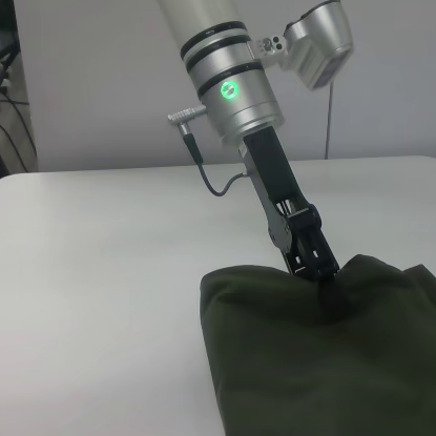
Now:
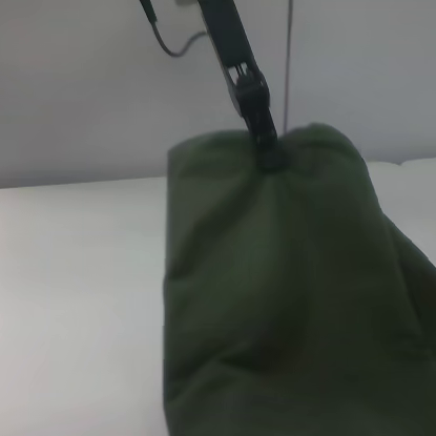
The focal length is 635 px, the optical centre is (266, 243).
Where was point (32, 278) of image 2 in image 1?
[89, 259]
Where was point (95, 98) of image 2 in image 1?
[149, 89]
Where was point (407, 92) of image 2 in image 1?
out of view
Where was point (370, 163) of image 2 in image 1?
[410, 157]
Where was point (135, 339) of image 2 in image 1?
[181, 320]
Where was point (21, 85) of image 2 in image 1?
[81, 76]
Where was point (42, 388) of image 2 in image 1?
[99, 360]
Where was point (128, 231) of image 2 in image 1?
[176, 218]
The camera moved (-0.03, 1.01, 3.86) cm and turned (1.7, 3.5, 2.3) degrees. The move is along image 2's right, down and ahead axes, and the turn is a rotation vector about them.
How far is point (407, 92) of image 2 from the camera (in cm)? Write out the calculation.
Same point in image 1: out of view, so can't triangulate
Estimated depth: about 90.0 cm
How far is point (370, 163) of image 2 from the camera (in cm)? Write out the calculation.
Same point in image 1: (410, 157)
Lens distortion: small
Without the rotation = (410, 157) rotated by (-1.7, -3.5, -2.3) degrees = (366, 172)
Parallax in y = 172 - 163 = 9 px, too small to triangulate
Estimated depth: about 90.5 cm
